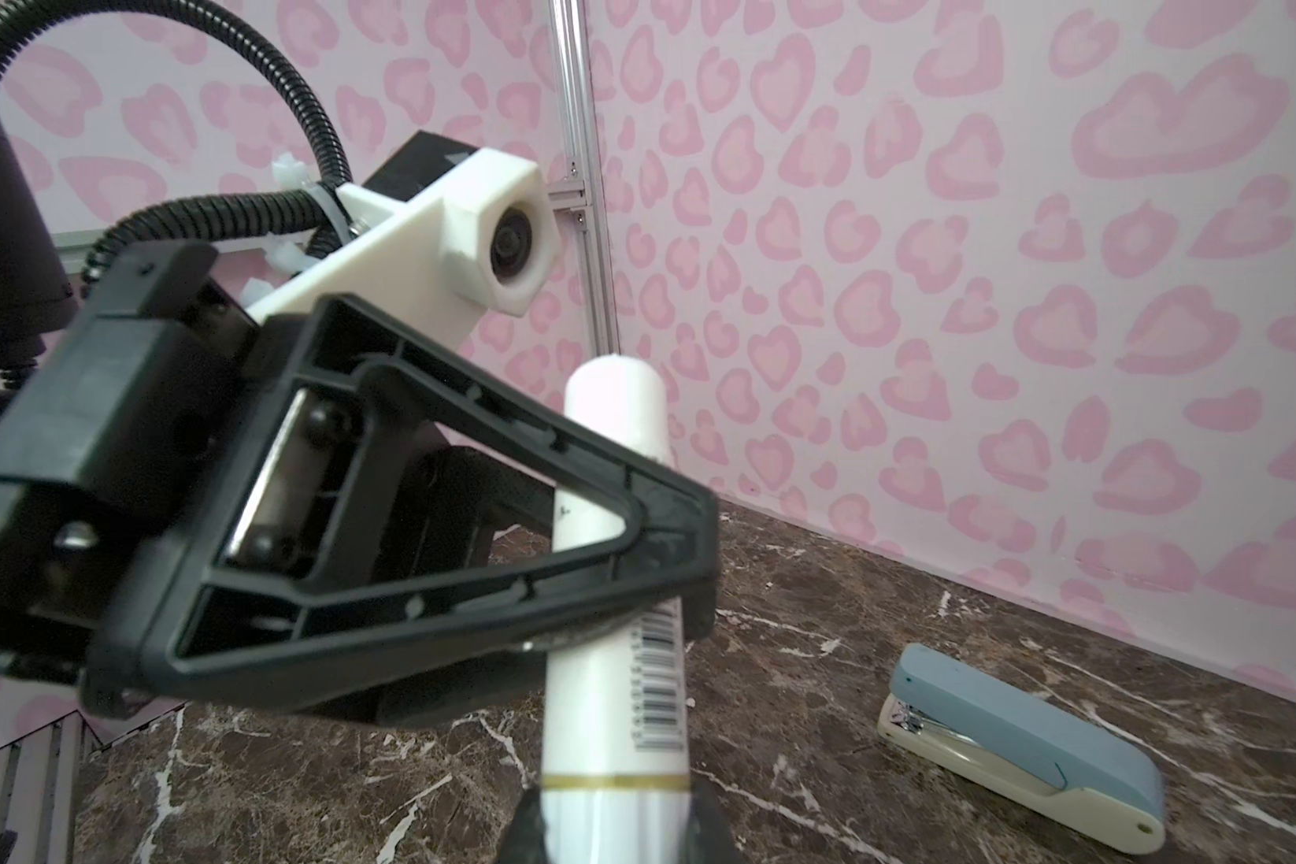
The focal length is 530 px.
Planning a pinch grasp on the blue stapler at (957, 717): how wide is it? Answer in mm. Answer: 64 mm.
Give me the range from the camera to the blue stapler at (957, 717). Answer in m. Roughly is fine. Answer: 0.36 m.
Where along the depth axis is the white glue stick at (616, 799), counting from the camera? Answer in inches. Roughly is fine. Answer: 3 in.
